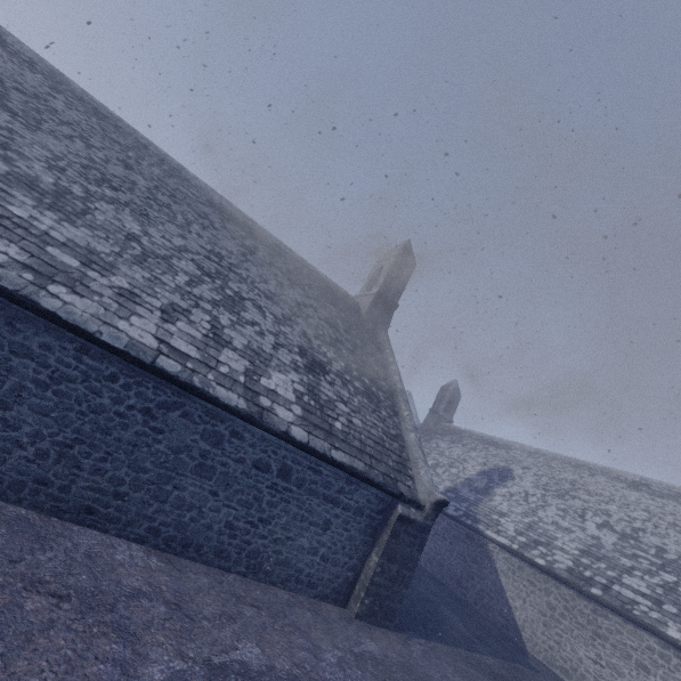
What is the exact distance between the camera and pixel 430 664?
8.15 meters

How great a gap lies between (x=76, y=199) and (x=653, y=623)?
19.9m

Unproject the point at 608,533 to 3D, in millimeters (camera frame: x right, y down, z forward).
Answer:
(11356, 8157, 15557)

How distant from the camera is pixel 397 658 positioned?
7594 millimetres

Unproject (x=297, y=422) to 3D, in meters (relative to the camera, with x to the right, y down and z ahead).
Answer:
(-0.97, 1.85, 8.25)

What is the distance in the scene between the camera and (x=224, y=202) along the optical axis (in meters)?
13.5

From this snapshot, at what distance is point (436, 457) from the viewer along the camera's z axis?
25.2m

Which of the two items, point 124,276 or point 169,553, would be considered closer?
point 169,553

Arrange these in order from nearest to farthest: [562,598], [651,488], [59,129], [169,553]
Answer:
1. [169,553]
2. [59,129]
3. [562,598]
4. [651,488]

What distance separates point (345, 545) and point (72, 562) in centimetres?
546

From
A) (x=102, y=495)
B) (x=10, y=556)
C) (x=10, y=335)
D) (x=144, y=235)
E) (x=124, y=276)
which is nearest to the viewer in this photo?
(x=10, y=556)

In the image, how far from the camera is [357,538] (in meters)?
8.80

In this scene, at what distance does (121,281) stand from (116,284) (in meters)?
0.17

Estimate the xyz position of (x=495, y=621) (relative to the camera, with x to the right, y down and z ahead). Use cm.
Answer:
(626, 1130, 1484)

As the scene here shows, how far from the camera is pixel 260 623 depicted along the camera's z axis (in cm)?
623

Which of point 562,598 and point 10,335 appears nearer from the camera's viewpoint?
point 10,335

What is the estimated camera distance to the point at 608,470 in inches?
794

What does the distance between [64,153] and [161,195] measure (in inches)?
93.5

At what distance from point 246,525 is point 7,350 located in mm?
5254

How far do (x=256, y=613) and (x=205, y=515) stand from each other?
1928mm

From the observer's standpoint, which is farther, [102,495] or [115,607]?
[102,495]

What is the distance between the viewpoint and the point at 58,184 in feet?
25.9

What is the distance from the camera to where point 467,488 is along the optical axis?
68.2 feet
